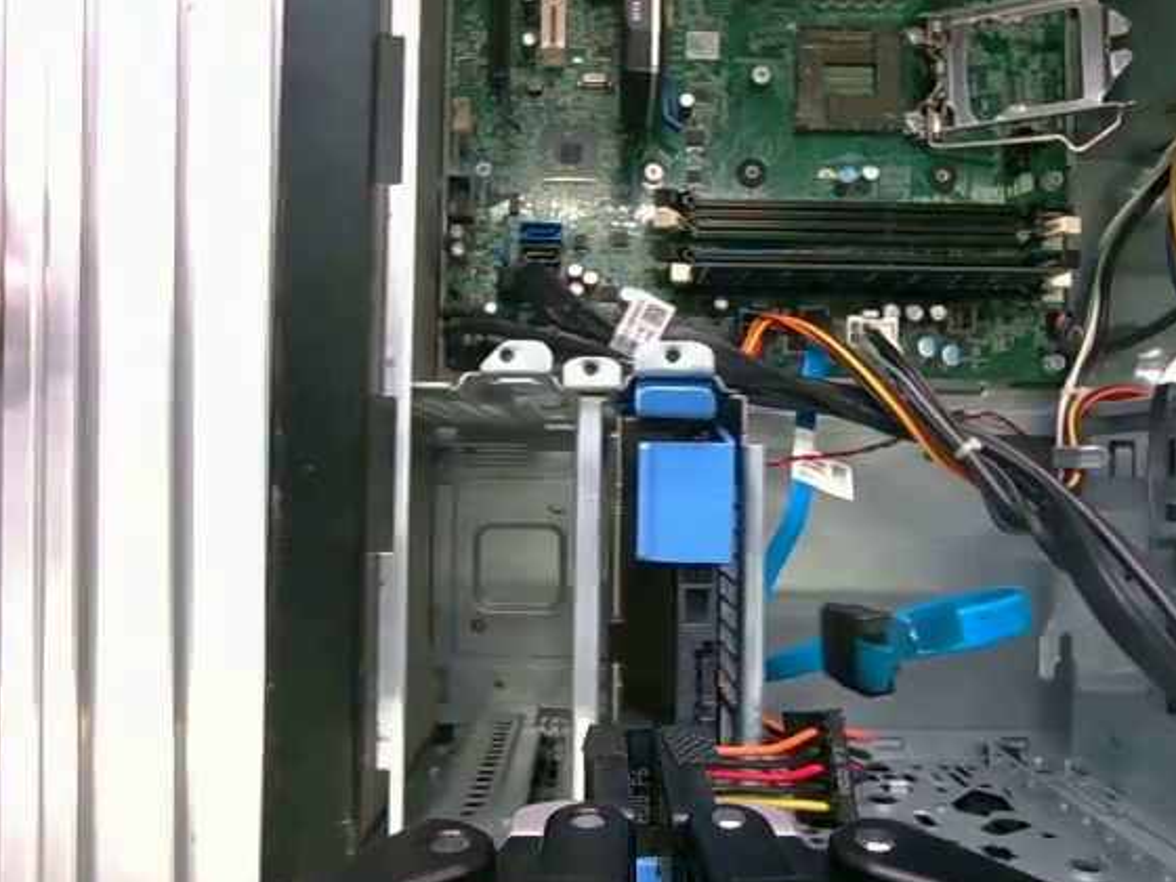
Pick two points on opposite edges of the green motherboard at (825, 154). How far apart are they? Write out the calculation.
True span ≈ 24.2 cm
Opposite edges: (447, 150), (1064, 158)
Apparent span = √((1064 - 447)² + (158 - 150)²) = 617 px
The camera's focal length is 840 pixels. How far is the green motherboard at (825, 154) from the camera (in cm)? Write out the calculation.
Depth = focal length × true span / apparent span = 840 × 24.2 / 617 = 32.9 cm
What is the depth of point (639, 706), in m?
0.184
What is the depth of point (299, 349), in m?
0.166
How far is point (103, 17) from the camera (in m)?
0.350
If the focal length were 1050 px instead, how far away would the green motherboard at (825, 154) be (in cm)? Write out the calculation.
Depth = focal length × true span / apparent span = 1050 × 24.2 / 617 = 41.2 cm
